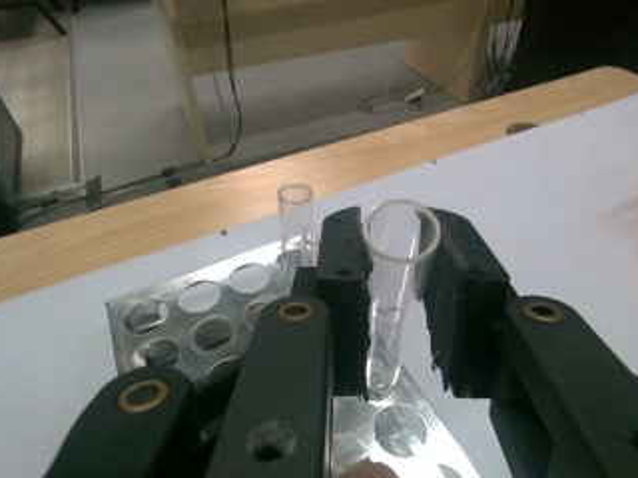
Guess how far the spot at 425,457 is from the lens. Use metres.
Approx. 0.143 metres

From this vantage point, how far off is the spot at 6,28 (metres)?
Approx. 2.864 metres

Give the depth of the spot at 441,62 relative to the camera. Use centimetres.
Approx. 193.3 centimetres

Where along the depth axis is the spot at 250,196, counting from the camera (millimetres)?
Approx. 405 millimetres

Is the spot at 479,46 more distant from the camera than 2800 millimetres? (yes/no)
No

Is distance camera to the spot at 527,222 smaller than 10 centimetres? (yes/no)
No

